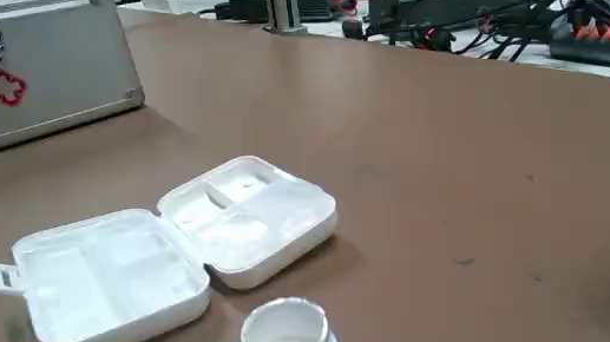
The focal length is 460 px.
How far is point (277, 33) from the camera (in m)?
0.782
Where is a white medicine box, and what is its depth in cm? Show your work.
Position in the image: (113, 280)
Opposite edges: (29, 311), (324, 191)
Size in the image = √((324 - 29)² + (311 - 191)²) = 318 px
Real size ≈ 15.3 cm
Distance from the camera = focal length × real size / size in the image = 460 × 15.3 / 318 = 22.1 cm
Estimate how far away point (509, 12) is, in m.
0.645
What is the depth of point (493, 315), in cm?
20.2
